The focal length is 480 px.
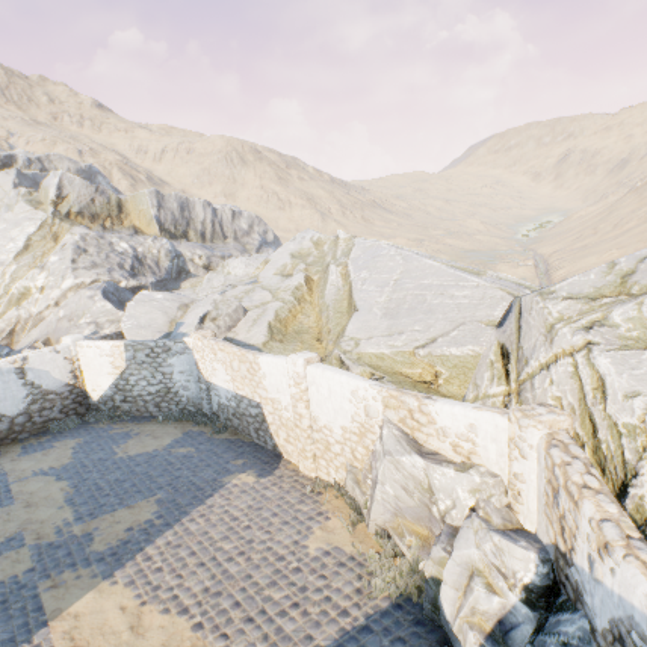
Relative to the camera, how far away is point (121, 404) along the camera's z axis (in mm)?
19176

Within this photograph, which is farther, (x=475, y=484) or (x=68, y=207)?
(x=68, y=207)

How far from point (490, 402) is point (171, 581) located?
727cm

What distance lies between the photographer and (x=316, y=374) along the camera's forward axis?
11674mm

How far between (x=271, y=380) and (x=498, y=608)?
339 inches

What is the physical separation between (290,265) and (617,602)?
22.0m

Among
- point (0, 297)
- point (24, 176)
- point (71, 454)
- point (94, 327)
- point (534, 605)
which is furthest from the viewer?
point (24, 176)

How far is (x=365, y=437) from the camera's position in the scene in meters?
10.6

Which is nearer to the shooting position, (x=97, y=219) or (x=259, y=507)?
(x=259, y=507)

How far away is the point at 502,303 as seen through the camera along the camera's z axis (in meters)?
13.2

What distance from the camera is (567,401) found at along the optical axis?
25.7 feet

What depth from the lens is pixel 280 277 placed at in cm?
2425

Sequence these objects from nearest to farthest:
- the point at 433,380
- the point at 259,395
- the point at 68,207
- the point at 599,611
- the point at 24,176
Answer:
the point at 599,611
the point at 433,380
the point at 259,395
the point at 68,207
the point at 24,176

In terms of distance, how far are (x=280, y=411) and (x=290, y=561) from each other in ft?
16.1

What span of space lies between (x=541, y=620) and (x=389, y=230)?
76688mm

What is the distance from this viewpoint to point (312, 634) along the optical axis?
733 cm

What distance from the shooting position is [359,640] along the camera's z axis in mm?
7112

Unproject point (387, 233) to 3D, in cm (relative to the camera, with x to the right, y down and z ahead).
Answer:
(1031, -1392, 7819)

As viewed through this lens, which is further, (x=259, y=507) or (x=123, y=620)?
(x=259, y=507)

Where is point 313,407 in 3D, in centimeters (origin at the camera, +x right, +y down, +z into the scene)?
(-24, 216, 1205)

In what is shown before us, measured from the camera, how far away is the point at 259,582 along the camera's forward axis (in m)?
8.65

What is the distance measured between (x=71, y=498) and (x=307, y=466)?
6.38 meters

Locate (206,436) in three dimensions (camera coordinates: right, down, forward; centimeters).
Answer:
(-393, 386, 1613)
